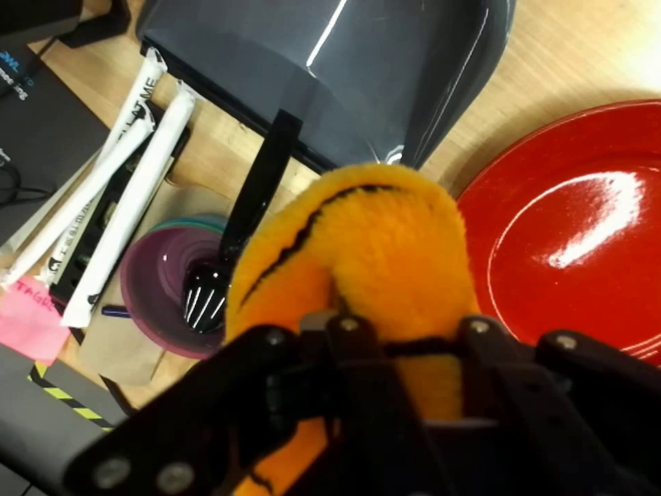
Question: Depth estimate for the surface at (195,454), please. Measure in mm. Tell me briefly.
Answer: Somewhere near 84 mm.

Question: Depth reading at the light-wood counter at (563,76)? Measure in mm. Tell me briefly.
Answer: I'd say 357 mm.

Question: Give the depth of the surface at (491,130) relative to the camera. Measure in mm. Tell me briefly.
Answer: I'd estimate 377 mm.

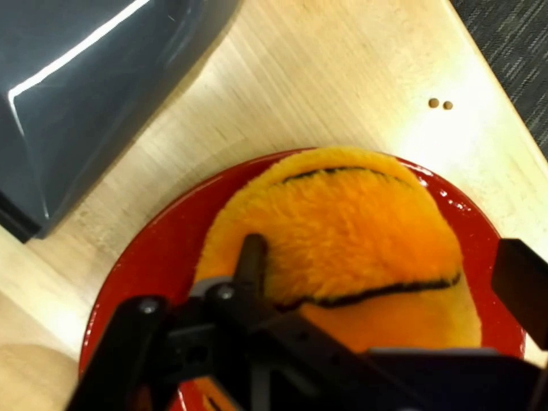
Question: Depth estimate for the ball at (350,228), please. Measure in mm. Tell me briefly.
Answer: Somewhere near 156 mm.

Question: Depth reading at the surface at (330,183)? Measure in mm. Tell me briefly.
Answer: I'd say 168 mm.

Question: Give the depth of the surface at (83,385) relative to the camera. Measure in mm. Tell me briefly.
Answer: I'd estimate 83 mm.

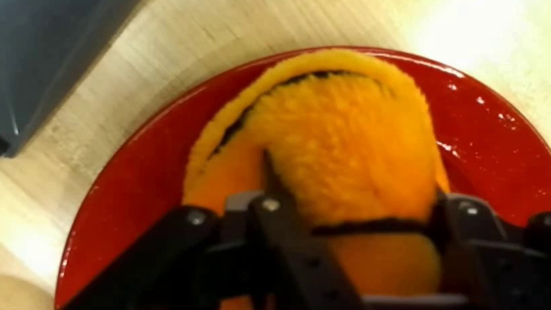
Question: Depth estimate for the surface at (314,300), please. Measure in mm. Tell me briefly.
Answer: Somewhere near 87 mm.

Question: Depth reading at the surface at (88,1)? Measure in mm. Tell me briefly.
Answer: I'd say 201 mm.

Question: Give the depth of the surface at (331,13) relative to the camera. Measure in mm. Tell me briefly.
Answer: I'd estimate 229 mm.

